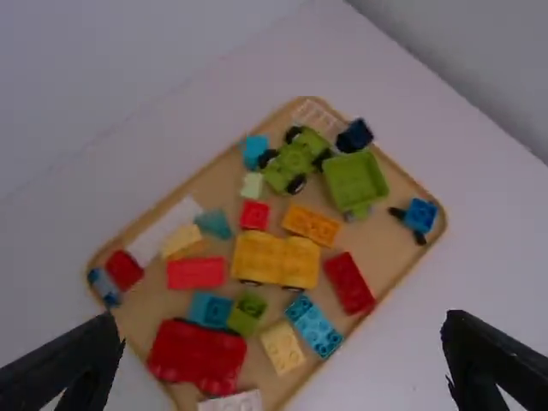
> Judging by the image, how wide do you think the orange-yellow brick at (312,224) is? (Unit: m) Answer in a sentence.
The physical width of the orange-yellow brick at (312,224) comes out to 0.033 metres.
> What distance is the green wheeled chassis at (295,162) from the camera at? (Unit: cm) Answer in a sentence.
The range from the camera to the green wheeled chassis at (295,162) is 41.7 centimetres.
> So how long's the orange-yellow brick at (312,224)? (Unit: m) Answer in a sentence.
The longest side of the orange-yellow brick at (312,224) is approximately 0.065 metres.
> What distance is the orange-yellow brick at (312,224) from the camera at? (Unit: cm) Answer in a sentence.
Along the camera's viewing axis, the orange-yellow brick at (312,224) is 39.4 centimetres out.
